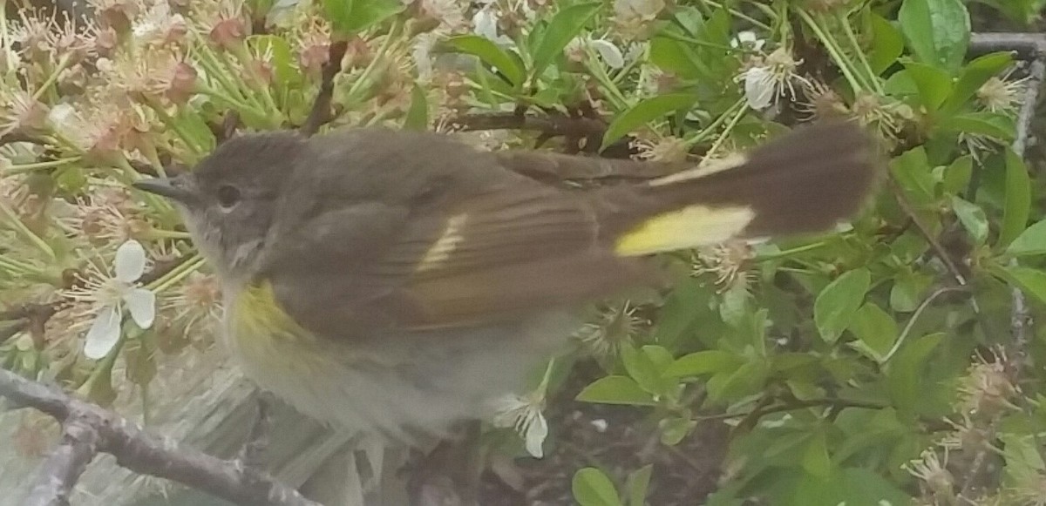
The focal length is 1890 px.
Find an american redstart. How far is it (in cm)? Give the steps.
Position in the image: (459, 253)
Edge pixels: (224, 290), (872, 185)
Size in pixels = sqrt((872 - 224)^2 + (290 - 185)^2) = 656 px
True size ≈ 10.9 cm
Distance from the camera = focal length * true size / size in pixels = 1890 * 10.9 / 656 = 31.4 cm
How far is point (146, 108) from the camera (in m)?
0.284
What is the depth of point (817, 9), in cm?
28.9
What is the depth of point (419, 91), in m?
0.295
